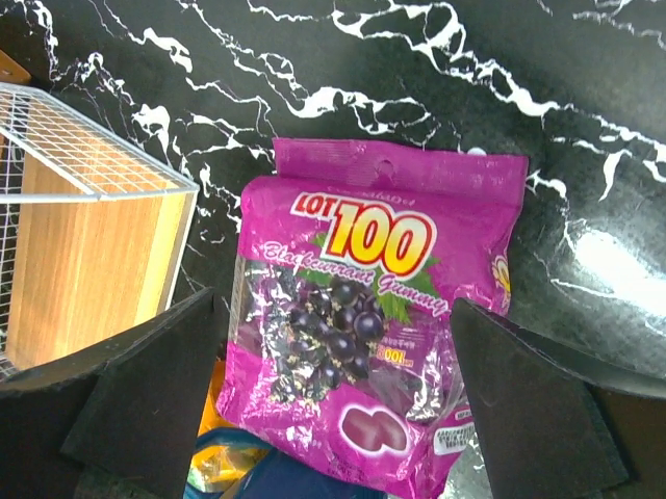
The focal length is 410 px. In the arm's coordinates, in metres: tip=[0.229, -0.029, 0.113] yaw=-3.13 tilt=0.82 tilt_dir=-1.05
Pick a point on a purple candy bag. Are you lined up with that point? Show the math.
Purple candy bag: at (368, 234)
Going straight down, the gripper lands at: (374, 283)
Error right in the picture: about -0.004 m
Error up in the picture: about 0.022 m
Picture right, in the arm's axes = (cos(yaw), sin(yaw)) = (cos(-3.13), sin(-3.13)) = (-1.000, -0.012)
Picture up, in the arm's axes = (-sin(yaw), cos(yaw)) = (0.012, -1.000)
Move = error right * picture right + error up * picture up = -0.004 * (-1.000, -0.012) + 0.022 * (0.012, -1.000) = (0.004, -0.022) m
New position = tip + move = (0.229, -0.029) + (0.004, -0.022) = (0.233, -0.051) m
Length of the move = sqrt(0.004^2 + (-0.022)^2) = 0.022 m
Lined up (within 0.02 m)? 0.022 >= 0.02, so no
